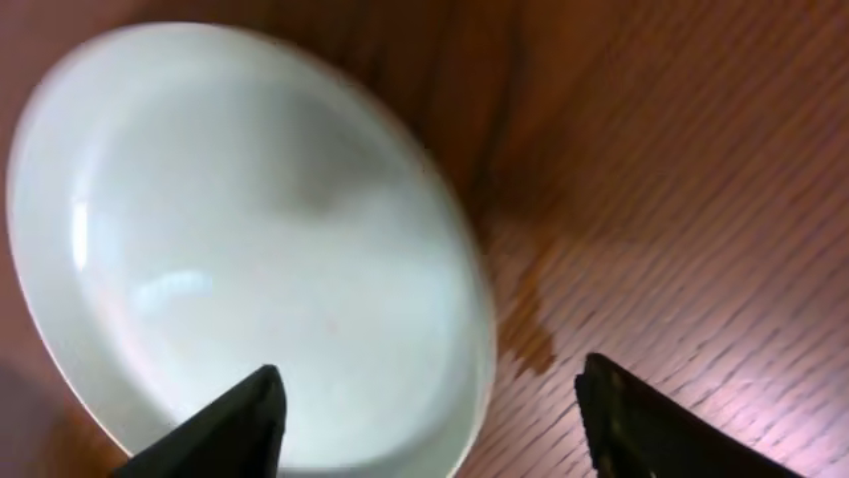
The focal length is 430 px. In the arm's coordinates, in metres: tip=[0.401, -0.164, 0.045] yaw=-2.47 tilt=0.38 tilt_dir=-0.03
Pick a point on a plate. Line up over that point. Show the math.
Plate: at (275, 284)
Where the gripper would land: (463, 321)
Gap right in the picture ~ -0.065 m
Gap up in the picture ~ 0.008 m
Picture right, in the arm's axes = (cos(yaw), sin(yaw)) = (cos(-2.47), sin(-2.47)) = (-0.783, -0.622)
Picture up, in the arm's axes = (-sin(yaw), cos(yaw)) = (0.622, -0.783)
Move = gap right * picture right + gap up * picture up = -0.065 * (-0.783, -0.622) + 0.008 * (0.622, -0.783) = (0.056, 0.034) m
New position = tip + move = (0.401, -0.164) + (0.056, 0.034) = (0.457, -0.130) m
Length of the move = sqrt(0.056**2 + 0.034**2) = 0.066 m
Already lined up (within 0.02 m)? 0.066 >= 0.02, so no
